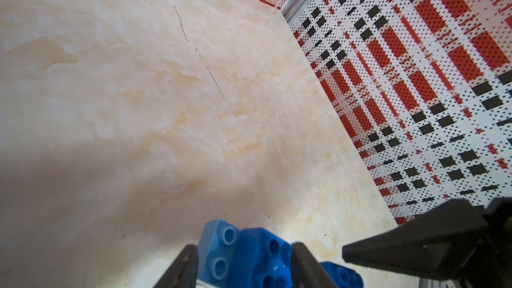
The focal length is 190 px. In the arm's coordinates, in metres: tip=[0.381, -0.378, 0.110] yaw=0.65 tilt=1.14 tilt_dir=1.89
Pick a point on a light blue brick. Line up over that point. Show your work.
Light blue brick: at (218, 254)
Spot straight below the gripper: (226, 255)
Gap right in the image ≈ -0.003 m
Gap up in the image ≈ 0.001 m
Image right, in the arm's axes = (cos(yaw), sin(yaw)) = (cos(0.65), sin(0.65)) = (0.796, 0.605)
Image up, in the arm's axes = (-sin(yaw), cos(yaw)) = (-0.605, 0.796)
Move = gap right × image right + gap up × image up = -0.003 × (0.796, 0.605) + 0.001 × (-0.605, 0.796) = (-0.003, -0.001) m
New position = tip + move = (0.381, -0.378) + (-0.003, -0.001) = (0.378, -0.379) m
Distance to move = √((-0.003)² + (-0.001)²) = 0.003 m
Already lined up (within 0.02 m)? 0.003 < 0.02, so yes
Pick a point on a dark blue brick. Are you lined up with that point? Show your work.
Dark blue brick: at (262, 268)
Spot straight below the gripper: (226, 255)
Gap right in the image ≈ 0.014 m
Gap up in the image ≈ -0.006 m
Image right, in the arm's axes = (cos(yaw), sin(yaw)) = (cos(0.65), sin(0.65)) = (0.796, 0.605)
Image up, in the arm's axes = (-sin(yaw), cos(yaw)) = (-0.605, 0.796)
Move = gap right × image right + gap up × image up = 0.014 × (0.796, 0.605) + (-0.006) × (-0.605, 0.796) = (0.015, 0.004) m
New position = tip + move = (0.381, -0.378) + (0.015, 0.004) = (0.396, -0.374) m
Distance to move = √(0.015² + 0.004²) = 0.016 m
Lined up (within 0.02 m)? 0.016 < 0.02, so yes
